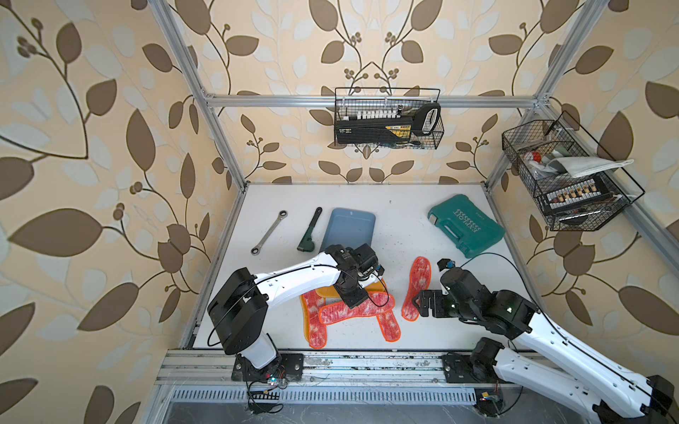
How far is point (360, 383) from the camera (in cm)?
73.3
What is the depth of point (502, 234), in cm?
102.3
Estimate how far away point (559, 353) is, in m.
0.455
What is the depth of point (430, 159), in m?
1.159
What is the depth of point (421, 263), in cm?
96.7
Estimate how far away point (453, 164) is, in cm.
117.5
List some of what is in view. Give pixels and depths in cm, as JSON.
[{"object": "silver combination wrench", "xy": [255, 251], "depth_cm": 100.2}, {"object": "aluminium base rail", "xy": [330, 377], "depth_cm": 74.3}, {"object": "aluminium frame", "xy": [237, 177], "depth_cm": 120.6}, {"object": "green pipe wrench", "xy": [307, 244], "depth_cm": 101.1}, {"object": "green plastic tool case", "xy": [475, 233], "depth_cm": 99.9}]
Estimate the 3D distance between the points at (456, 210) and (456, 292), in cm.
56.8
